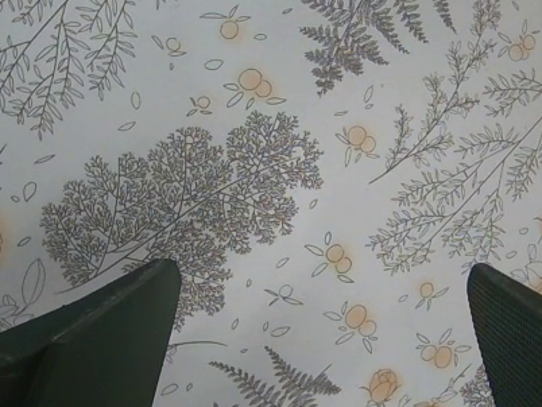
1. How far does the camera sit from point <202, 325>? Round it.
I'd estimate 26 cm.
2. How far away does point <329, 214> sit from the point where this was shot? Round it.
Roughly 27 cm.
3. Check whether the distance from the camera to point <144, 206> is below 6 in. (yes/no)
No.
